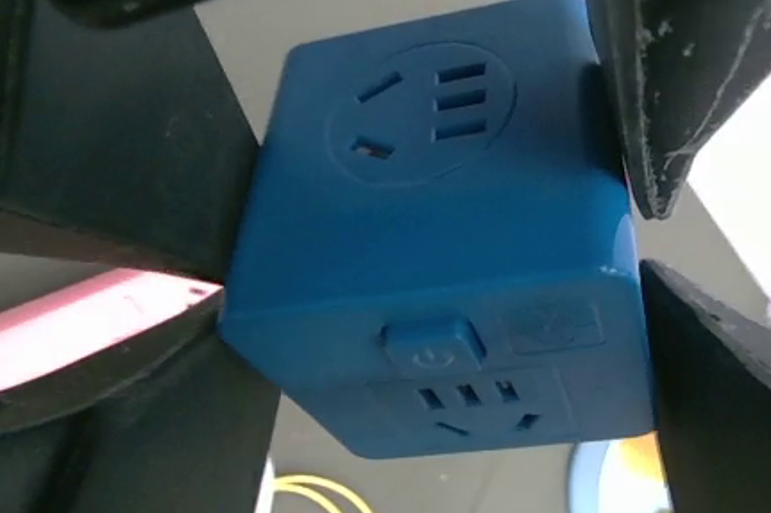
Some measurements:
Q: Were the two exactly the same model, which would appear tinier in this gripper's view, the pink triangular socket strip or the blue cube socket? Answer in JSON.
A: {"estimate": "the pink triangular socket strip"}
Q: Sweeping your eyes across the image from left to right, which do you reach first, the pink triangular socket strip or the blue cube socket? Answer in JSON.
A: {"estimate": "the pink triangular socket strip"}
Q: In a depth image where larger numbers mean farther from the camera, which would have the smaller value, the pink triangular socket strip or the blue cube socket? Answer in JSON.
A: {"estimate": "the blue cube socket"}
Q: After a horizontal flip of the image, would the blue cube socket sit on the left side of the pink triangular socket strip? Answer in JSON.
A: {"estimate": "yes"}
